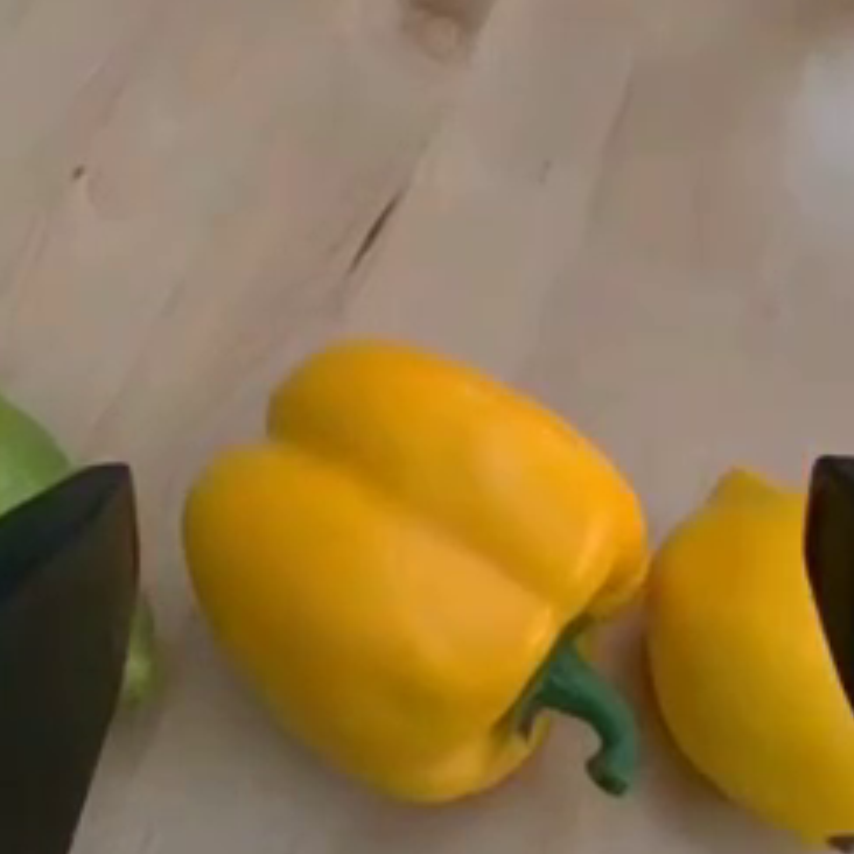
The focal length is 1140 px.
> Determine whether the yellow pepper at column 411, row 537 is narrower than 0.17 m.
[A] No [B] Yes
B
